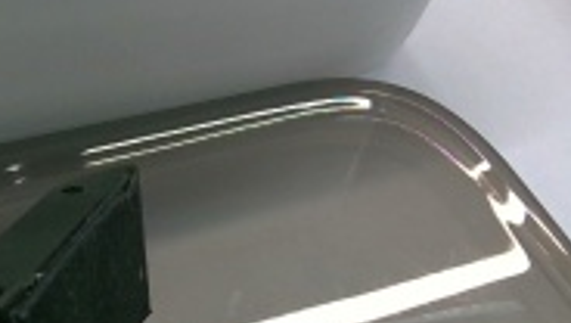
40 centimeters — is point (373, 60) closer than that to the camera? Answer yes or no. yes
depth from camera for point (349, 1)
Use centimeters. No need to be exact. It's about 15 centimeters away.
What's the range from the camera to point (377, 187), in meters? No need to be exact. Estimated at 0.15 meters.
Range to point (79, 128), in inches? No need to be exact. Looks like 5 inches.
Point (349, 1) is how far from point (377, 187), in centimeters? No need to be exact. I get 4 centimeters.
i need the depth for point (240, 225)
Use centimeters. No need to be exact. Estimated at 14 centimeters.
